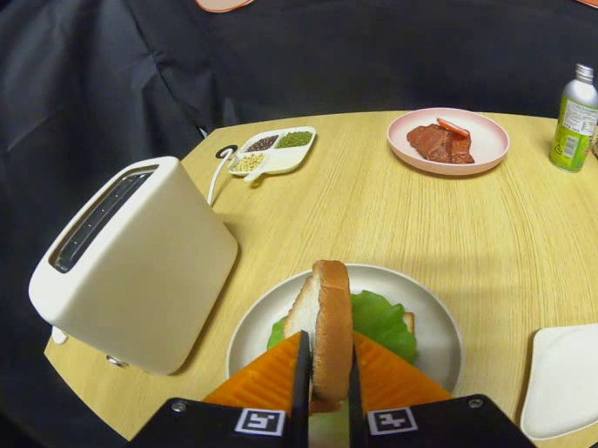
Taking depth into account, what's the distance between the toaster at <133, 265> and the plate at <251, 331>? I get 12.5 centimetres.
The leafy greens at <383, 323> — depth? The depth is 20.2 centimetres.
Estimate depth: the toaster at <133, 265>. Looks like 20.5 centimetres.
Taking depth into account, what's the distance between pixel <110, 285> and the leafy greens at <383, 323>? Somewhere around 21.7 centimetres.
